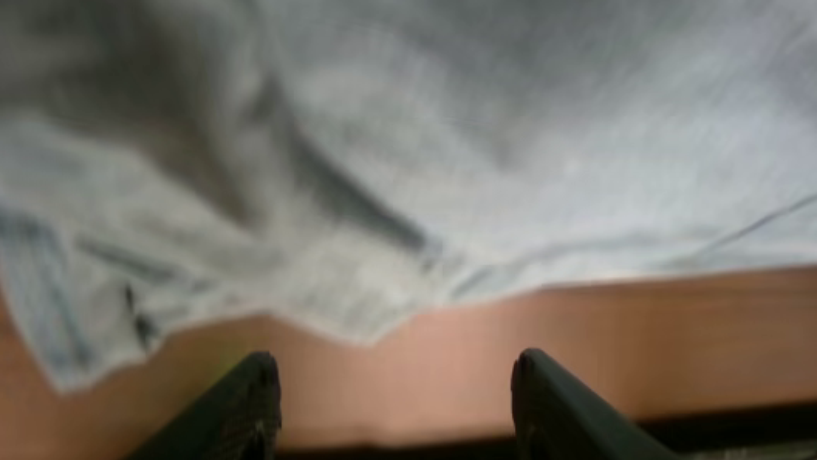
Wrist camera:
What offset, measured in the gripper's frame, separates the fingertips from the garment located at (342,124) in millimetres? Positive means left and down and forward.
+13, -31, +57
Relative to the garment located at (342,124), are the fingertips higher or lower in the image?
lower
